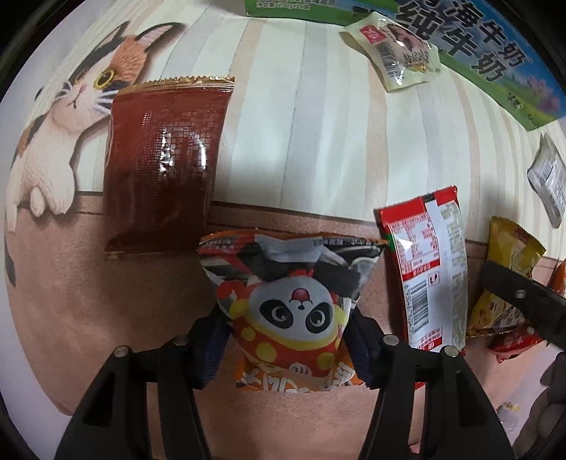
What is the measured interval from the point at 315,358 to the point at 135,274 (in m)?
0.125

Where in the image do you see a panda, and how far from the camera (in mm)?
(290, 301), 77 mm

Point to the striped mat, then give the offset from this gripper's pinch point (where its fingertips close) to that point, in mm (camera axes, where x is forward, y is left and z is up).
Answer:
(318, 141), offset (-3, -22, 98)

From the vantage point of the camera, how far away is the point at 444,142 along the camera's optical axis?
13.4cm

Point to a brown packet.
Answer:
(163, 166)

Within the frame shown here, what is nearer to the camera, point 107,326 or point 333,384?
point 333,384

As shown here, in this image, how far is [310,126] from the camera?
0.126 metres

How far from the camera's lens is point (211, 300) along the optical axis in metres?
0.130

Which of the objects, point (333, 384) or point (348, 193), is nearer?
point (333, 384)

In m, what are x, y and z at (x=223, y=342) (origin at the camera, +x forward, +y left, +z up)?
(0.086, 0.027, -0.045)

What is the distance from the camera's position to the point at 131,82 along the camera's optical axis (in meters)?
0.106

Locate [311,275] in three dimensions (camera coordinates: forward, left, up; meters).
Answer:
(0.077, -0.010, -0.012)

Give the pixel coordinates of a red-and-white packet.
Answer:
(428,262)

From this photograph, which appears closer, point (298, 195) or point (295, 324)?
point (295, 324)

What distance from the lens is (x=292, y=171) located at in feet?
0.428

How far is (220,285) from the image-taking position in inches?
3.21

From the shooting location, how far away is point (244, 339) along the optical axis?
0.083m

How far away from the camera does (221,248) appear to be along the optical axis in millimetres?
80

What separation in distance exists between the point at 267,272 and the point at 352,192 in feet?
0.281

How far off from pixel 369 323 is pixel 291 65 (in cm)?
16.8
